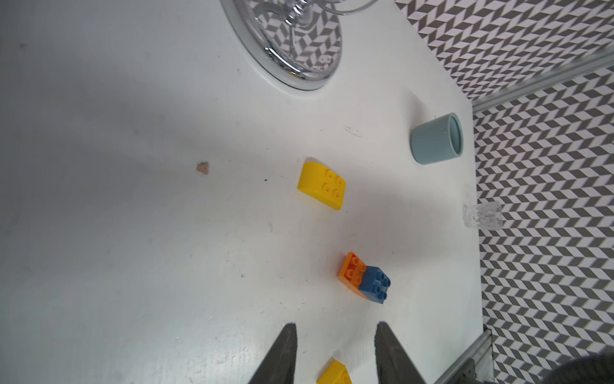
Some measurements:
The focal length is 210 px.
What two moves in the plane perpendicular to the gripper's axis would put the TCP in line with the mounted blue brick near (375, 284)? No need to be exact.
Move 7 cm to the right and 12 cm down.
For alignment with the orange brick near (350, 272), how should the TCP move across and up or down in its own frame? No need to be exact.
The sideways and vertical offset from the gripper's axis to the orange brick near (350, 272) is 3 cm to the right and 11 cm down.
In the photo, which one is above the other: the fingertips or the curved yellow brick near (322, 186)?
The curved yellow brick near (322, 186) appears above the fingertips in the photo.
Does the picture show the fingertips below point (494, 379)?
No.
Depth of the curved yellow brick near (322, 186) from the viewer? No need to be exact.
Approximately 25 cm.
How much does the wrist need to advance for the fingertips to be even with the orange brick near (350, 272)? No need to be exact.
Close to 14 cm.
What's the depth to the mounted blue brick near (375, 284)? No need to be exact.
About 27 cm.
